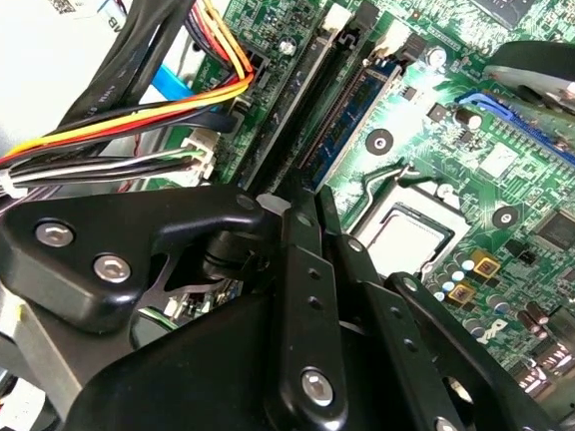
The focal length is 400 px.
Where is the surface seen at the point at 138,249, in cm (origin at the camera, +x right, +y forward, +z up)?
(-3.1, 8.0, -0.7)

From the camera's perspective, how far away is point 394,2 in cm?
14.8

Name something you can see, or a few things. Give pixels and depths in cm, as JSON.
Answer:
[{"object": "slim blue ram", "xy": [350, 120], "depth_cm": 15.4}]

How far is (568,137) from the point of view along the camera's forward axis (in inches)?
5.17

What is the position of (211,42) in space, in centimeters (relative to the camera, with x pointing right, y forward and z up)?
(-2.2, 11.5, 5.1)

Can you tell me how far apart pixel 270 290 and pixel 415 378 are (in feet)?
0.12

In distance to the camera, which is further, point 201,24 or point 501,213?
point 501,213

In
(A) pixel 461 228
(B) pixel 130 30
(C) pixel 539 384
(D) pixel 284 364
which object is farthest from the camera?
(C) pixel 539 384

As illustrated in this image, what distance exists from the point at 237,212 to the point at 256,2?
0.08 metres

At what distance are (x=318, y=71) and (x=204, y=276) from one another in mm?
88

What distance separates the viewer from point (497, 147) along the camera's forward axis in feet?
0.57

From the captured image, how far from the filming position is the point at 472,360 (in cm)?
10.1

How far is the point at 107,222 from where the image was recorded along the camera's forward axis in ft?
0.27

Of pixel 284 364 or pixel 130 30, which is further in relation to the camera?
pixel 130 30

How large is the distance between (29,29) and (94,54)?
0.03 m

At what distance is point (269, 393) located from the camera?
6.4cm

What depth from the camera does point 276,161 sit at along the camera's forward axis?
0.17 m

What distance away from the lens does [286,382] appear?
63 millimetres
